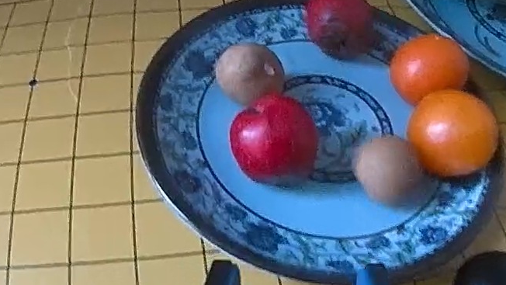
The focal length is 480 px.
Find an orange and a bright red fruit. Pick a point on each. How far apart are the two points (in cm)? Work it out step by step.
Orange: pixel (454, 130), depth: about 16.4 cm
Bright red fruit: pixel (273, 137), depth: about 15.3 cm
Gap in the image plane: about 6.4 cm
Depth gap = 16.4 - 15.3 = 1.1 cm
Distance = sqrt(gap in the image plane^2 + depth gap^2) = sqrt(6.4^2 + 1.1^2) = 6.5 cm
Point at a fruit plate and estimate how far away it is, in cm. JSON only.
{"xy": [316, 231], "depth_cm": 16.2}
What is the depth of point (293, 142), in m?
0.15
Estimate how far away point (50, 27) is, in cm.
21.3
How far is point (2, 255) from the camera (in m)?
0.14
